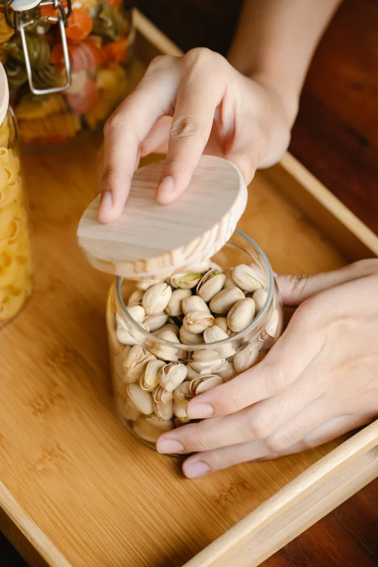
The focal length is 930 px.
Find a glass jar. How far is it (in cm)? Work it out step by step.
Pixel: (198, 339)
Opposite edges: (116, 404), (266, 259)
Size in pixels = √((266 - 116)² + (404 - 259)²) = 209 px
Real size ≈ 10.8 cm
Depth = focal length · real size / size in pixels = 930 · 10.8 / 209 = 48.1 cm
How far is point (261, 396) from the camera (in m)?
0.467
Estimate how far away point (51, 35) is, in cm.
55.1
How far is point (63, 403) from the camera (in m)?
0.525
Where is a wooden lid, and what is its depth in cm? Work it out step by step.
Pixel: (165, 223)
Opposite edges: (87, 257), (245, 188)
Size in pixels = √((245 - 87)² + (257 - 188)²) = 172 px
Real size ≈ 7.8 cm
Depth = focal length · real size / size in pixels = 930 · 7.8 / 172 = 42.2 cm
